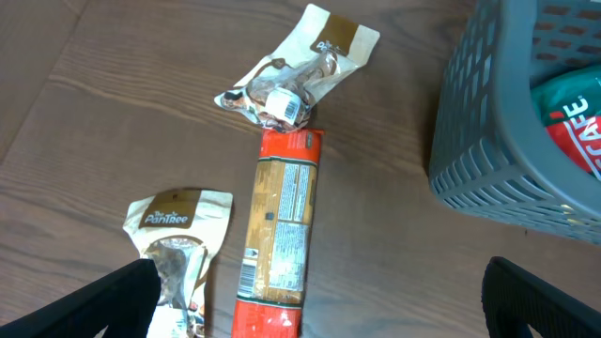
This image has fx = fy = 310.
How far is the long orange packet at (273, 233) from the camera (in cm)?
40.1
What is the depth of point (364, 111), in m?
0.460
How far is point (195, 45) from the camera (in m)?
0.507
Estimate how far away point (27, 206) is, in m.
0.453
